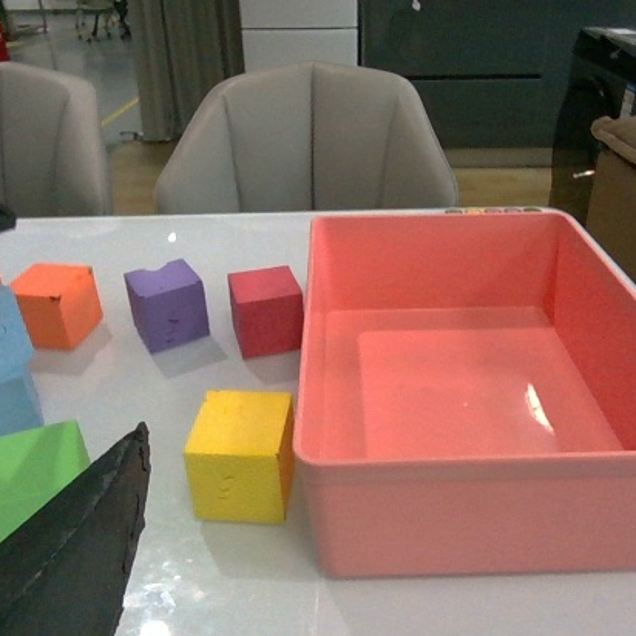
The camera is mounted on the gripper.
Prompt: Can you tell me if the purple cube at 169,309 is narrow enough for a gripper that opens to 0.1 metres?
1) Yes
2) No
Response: 1

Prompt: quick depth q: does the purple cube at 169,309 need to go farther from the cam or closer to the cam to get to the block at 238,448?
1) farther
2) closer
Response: 2

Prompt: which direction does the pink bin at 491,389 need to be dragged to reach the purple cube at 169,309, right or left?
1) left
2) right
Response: 1

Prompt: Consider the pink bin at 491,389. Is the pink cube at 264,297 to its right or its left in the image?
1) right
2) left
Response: 2

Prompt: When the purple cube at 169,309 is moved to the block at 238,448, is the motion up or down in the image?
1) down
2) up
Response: 1

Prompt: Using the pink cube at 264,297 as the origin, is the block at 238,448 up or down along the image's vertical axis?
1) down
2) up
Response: 1

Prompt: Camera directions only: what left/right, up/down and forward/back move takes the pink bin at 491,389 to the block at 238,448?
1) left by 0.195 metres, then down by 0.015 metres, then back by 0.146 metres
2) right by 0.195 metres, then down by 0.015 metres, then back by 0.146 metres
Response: 1

